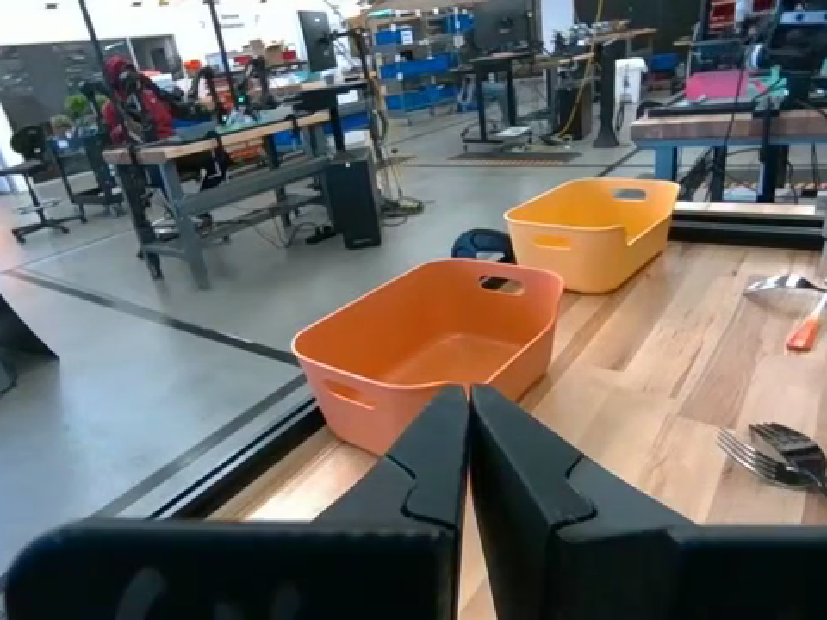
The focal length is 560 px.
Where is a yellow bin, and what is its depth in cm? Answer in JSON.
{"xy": [615, 241], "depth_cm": 57.1}
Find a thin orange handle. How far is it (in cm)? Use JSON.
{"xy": [803, 336], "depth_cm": 46.7}
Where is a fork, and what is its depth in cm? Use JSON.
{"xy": [772, 471], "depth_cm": 33.6}
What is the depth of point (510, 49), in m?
5.269
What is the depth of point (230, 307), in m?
3.048
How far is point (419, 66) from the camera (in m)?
5.451
